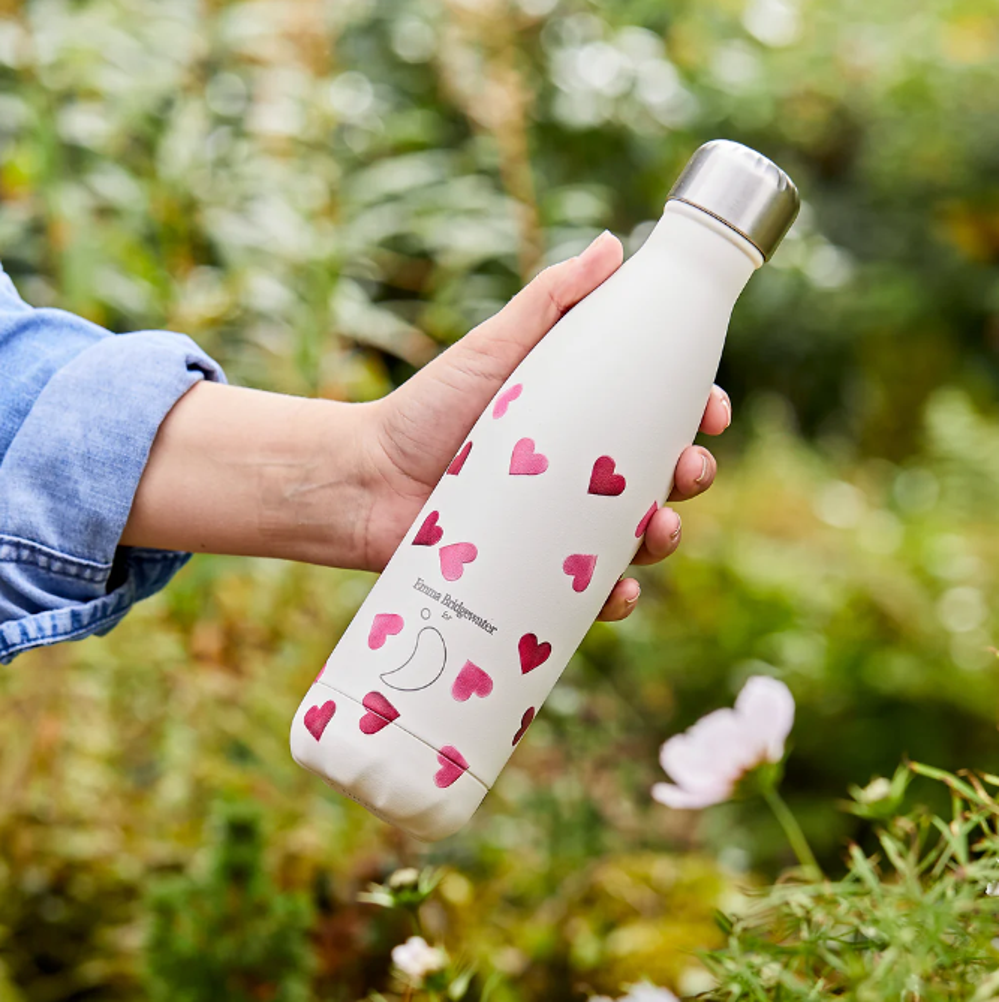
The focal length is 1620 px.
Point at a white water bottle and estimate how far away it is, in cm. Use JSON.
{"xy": [536, 512], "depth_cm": 52.9}
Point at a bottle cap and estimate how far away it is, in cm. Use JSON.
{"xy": [740, 192], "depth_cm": 53.8}
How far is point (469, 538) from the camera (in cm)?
53.2
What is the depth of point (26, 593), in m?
0.576
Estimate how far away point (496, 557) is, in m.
0.528
